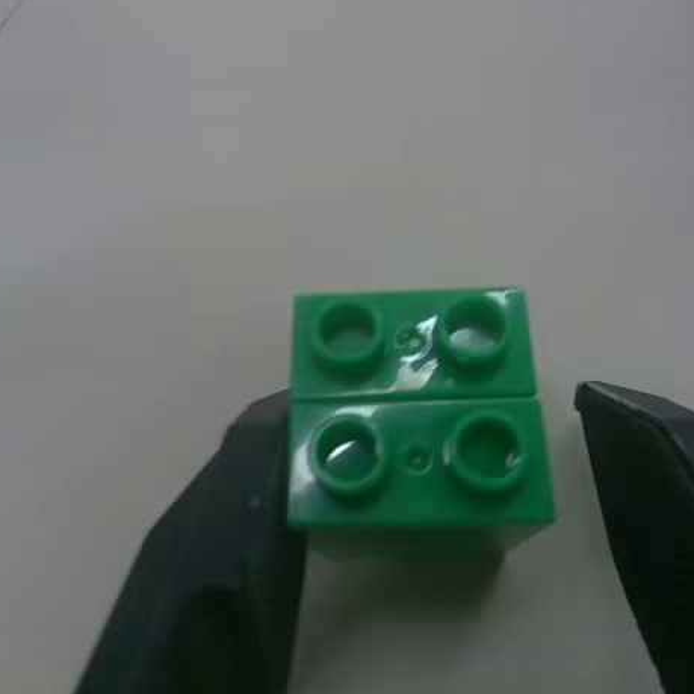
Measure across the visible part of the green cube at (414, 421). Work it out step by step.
Real size ≈ 3.2 cm
Endpoints: (291, 421), (543, 421)
Size in the image = 543 − 291 = 252 px
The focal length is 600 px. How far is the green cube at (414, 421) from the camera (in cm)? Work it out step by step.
Distance from the camera = focal length × real size / size in the image = 600 × 3.2 / 252 = 7.6 cm
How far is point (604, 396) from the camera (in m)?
0.090
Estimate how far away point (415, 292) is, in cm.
8.5
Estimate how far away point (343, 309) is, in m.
0.084
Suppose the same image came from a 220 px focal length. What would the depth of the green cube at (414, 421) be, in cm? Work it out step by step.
Distance from the camera = focal length × real size / size in the image = 220 × 3.2 / 252 = 2.8 cm
